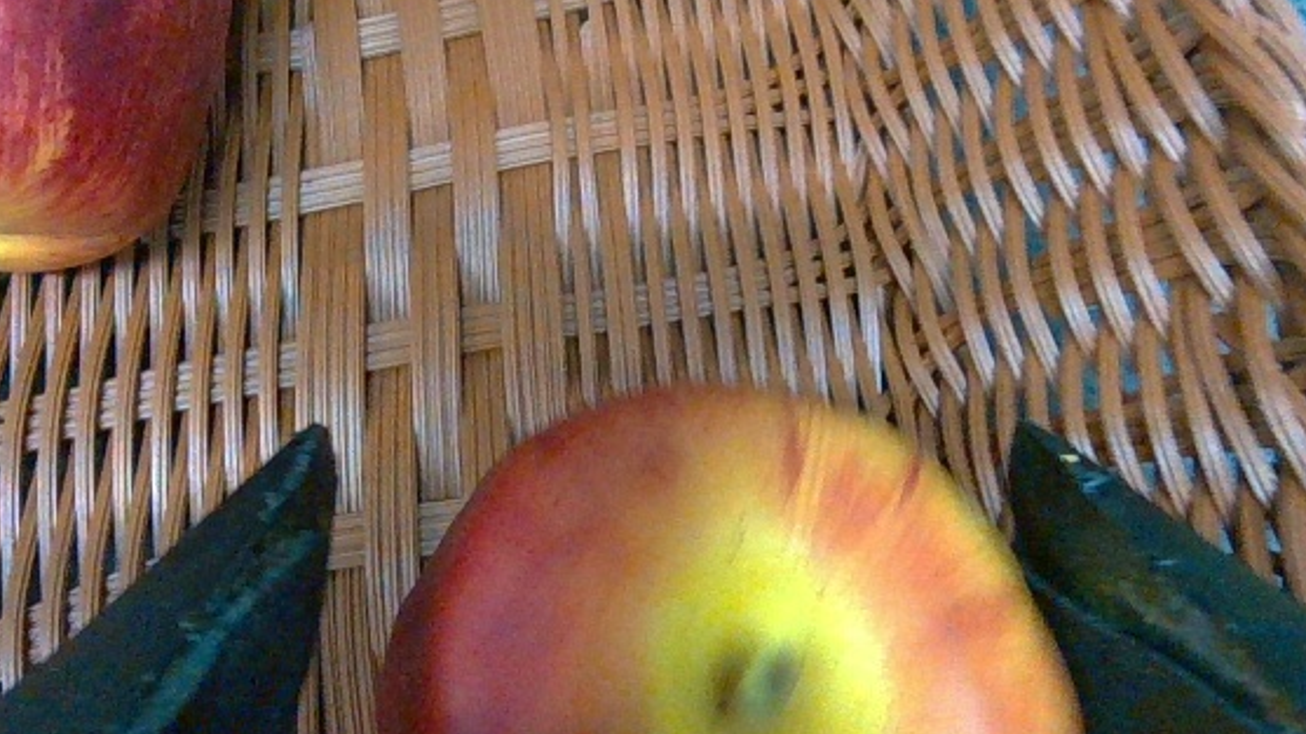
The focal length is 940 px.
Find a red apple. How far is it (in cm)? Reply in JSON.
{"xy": [704, 592], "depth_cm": 7.9}
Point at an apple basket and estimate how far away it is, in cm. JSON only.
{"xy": [819, 31], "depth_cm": 18.2}
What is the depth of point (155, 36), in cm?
12.1
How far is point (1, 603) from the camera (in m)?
0.139
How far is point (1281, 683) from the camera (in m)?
0.066
